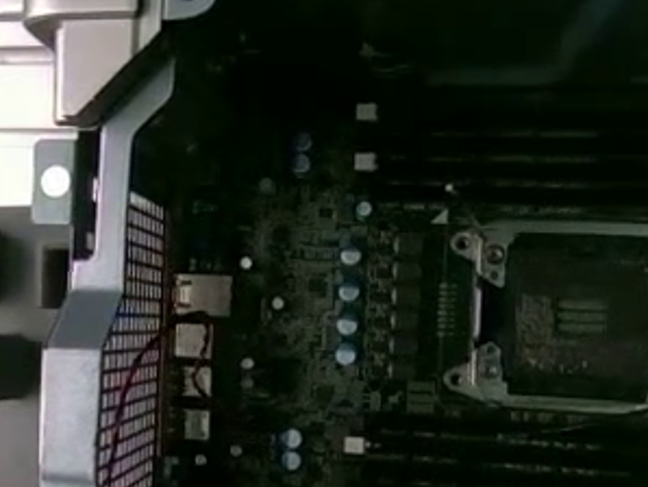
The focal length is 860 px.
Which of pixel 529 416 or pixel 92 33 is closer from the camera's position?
pixel 92 33

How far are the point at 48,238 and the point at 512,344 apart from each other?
17.4 centimetres

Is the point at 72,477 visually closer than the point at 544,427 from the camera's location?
Yes

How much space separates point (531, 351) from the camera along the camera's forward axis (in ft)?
0.988

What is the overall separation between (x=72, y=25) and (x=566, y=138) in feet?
0.567

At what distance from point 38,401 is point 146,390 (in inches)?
3.04

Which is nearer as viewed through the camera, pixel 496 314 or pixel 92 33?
pixel 92 33

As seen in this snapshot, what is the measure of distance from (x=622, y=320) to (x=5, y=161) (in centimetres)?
23.1

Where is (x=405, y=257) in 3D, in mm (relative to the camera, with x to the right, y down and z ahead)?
(28, 5, 307)

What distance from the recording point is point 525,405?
0.300 metres

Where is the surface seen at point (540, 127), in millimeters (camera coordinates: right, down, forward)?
(71, -38, 305)

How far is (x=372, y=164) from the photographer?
0.301 metres

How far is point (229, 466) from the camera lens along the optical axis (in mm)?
304

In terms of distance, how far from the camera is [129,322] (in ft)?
0.739

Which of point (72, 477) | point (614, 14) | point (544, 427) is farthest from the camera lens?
point (544, 427)

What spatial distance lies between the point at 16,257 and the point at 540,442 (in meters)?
0.204

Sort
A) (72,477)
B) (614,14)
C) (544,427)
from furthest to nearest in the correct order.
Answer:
(544,427) > (614,14) > (72,477)

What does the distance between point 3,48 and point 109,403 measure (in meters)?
0.185

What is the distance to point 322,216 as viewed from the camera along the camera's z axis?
0.310 m

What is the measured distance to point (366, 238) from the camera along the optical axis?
30.9cm

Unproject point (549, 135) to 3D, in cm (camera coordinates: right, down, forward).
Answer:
(7.4, -3.5, 30.4)

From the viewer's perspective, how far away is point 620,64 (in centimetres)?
28.5

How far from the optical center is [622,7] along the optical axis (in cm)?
23.0
